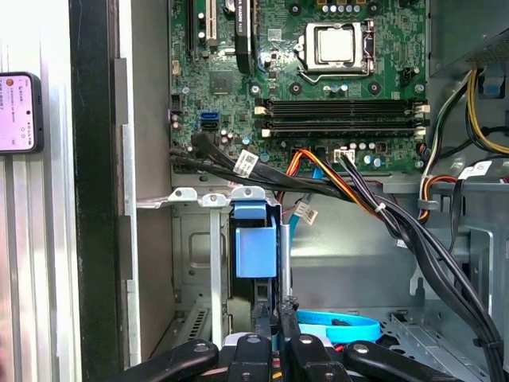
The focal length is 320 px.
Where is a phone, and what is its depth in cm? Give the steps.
Position in the image: (20, 111)
Opposite edges: (21, 72), (21, 153)
Size in the image = 153 - 72 = 81 px
Actual size ≈ 7.9 cm
Depth = focal length × actual size / size in the image = 320 × 7.9 / 81 = 31.2 cm
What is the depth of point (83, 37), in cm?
14.4
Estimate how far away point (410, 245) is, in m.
0.238
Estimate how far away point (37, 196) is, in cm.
32.2
